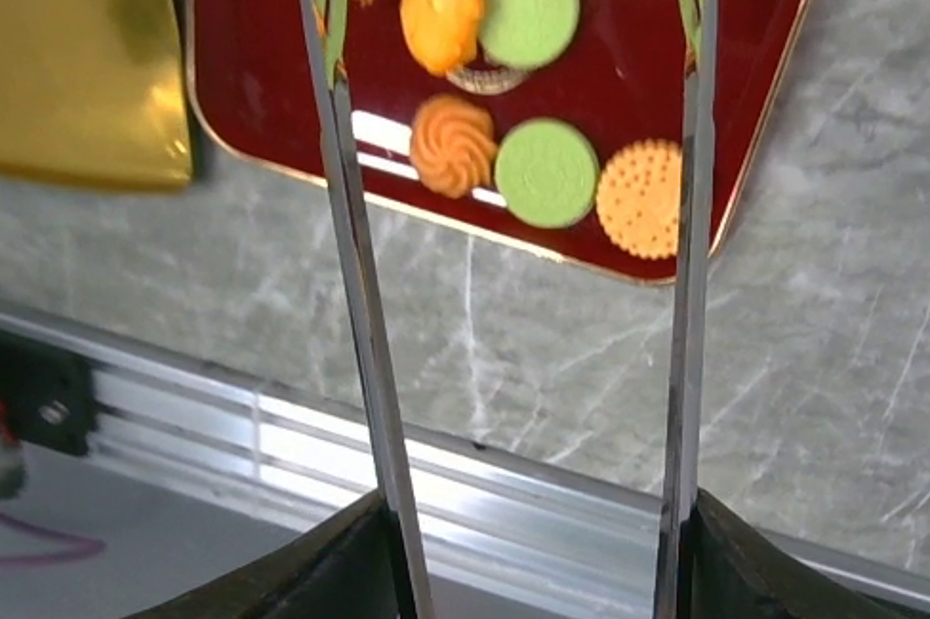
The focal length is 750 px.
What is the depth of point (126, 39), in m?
0.338
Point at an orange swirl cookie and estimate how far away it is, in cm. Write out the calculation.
Location: (452, 149)
Edge pixels: (453, 98), (453, 197)
Span in pixels = 197 − 98 = 99 px
Real span ≈ 4.0 cm
Distance = focal length × real span ÷ span in pixels = 750 × 4.0 ÷ 99 = 30.3 cm
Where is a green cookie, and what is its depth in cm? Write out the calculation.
Location: (528, 25)
Edge pixels: (486, 14), (578, 14)
Span in pixels = 578 − 486 = 92 px
Real span ≈ 3.6 cm
Distance = focal length × real span ÷ span in pixels = 750 × 3.6 ÷ 92 = 29.3 cm
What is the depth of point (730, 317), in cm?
34.2
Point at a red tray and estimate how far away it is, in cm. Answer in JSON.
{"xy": [614, 86], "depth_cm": 30.3}
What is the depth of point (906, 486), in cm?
36.3
